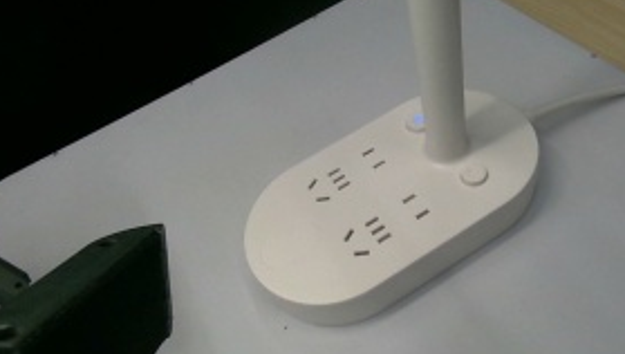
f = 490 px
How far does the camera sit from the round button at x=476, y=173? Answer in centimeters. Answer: Approx. 26 centimeters
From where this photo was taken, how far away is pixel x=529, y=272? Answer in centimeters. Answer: Approx. 25 centimeters
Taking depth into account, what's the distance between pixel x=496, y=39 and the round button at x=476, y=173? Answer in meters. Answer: Approx. 0.16 meters
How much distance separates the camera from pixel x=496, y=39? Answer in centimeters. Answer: Approx. 37 centimeters
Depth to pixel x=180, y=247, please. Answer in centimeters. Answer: Approx. 33 centimeters
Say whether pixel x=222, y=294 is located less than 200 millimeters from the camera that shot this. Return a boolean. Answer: False
